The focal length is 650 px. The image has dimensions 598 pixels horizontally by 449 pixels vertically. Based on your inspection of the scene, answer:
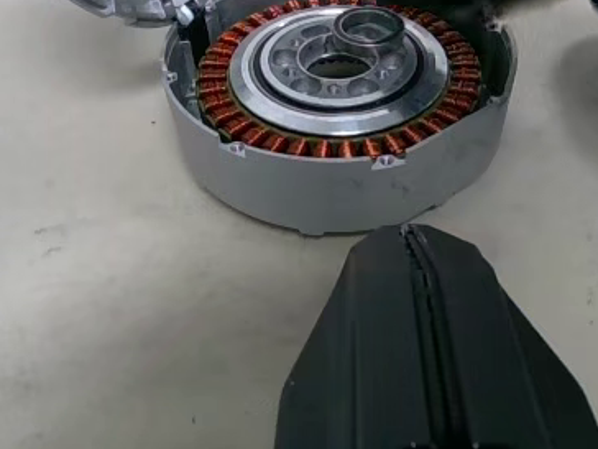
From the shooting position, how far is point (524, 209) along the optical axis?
0.537ft

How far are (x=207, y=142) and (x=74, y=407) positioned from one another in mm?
64

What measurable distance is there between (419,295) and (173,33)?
0.128 metres

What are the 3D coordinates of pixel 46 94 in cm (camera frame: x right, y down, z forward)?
(-8.0, -4.2, 21.0)

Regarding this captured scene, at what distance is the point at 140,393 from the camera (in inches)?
5.42

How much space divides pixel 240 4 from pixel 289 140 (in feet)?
0.200

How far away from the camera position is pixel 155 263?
0.527 feet

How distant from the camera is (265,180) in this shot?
0.150 meters

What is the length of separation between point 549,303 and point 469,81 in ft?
0.203

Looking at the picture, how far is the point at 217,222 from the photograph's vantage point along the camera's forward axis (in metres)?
0.168

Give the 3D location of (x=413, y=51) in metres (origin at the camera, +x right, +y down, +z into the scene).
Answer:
(0.031, -0.047, 0.174)

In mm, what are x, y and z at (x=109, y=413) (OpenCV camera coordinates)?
(-38, 38, 135)

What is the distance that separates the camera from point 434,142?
0.144 meters

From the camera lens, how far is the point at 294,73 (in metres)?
0.170

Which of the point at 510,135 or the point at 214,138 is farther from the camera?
the point at 510,135

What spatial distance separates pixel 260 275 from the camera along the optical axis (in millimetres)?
156

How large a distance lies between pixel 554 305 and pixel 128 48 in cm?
16.3

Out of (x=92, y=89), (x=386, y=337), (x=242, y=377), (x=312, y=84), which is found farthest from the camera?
(x=92, y=89)

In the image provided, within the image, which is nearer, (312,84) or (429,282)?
(429,282)

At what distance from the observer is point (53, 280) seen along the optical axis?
0.159 m

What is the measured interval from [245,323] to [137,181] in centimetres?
5.7

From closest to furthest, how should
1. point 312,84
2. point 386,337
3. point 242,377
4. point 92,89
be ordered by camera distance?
point 386,337
point 242,377
point 312,84
point 92,89
